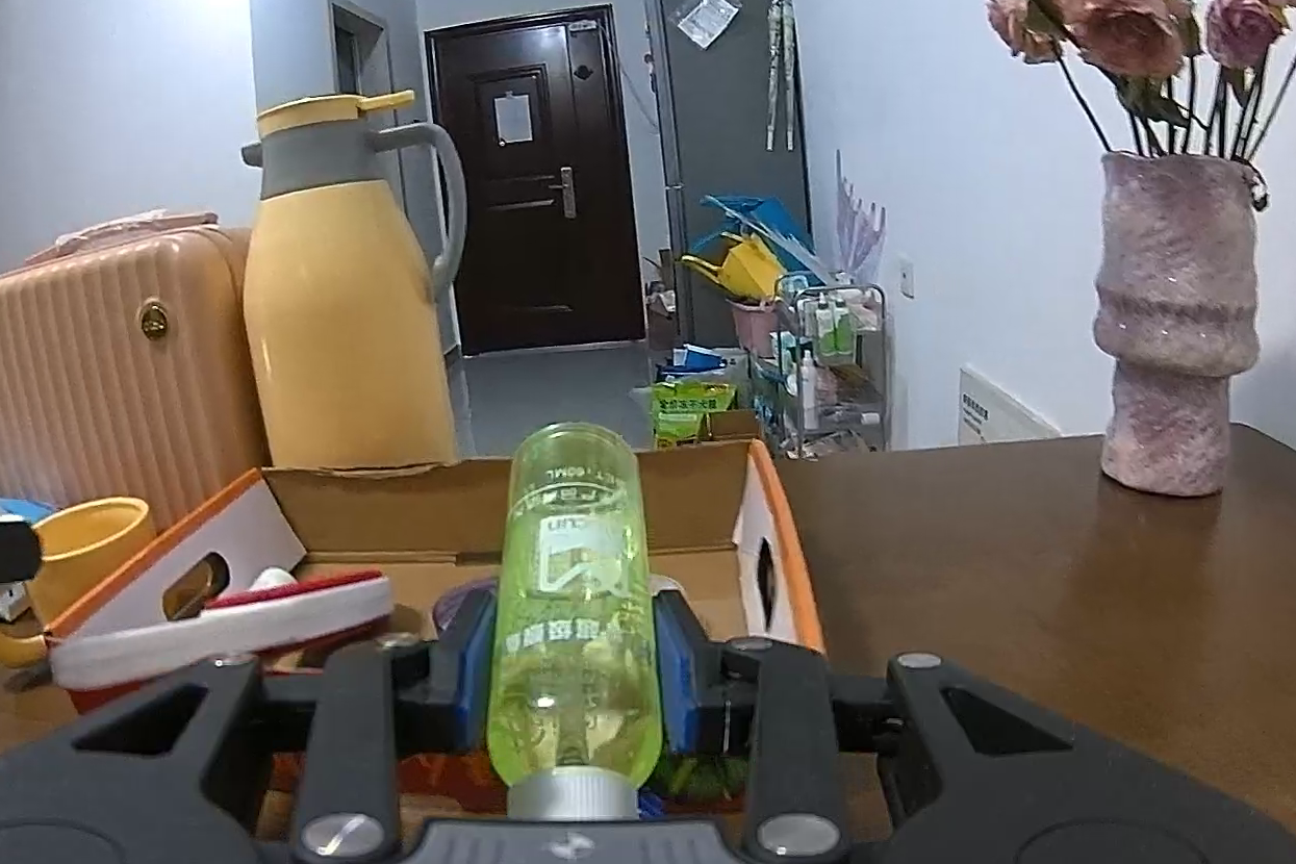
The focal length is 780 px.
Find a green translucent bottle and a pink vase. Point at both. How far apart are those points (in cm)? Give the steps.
Green translucent bottle: at (575, 733), depth ≈ 10.8 cm
Pink vase: at (1176, 278), depth ≈ 38.4 cm
Gap across the image ≈ 41.4 cm
Depth gap = 38.4 - 10.8 = 27.6 cm
Straight-line distance = √(gap across the image² + depth gap²) = √(41.4² + 27.6²) = 49.8 cm
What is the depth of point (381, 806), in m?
0.061
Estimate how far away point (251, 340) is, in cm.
50.2
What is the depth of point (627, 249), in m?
4.477
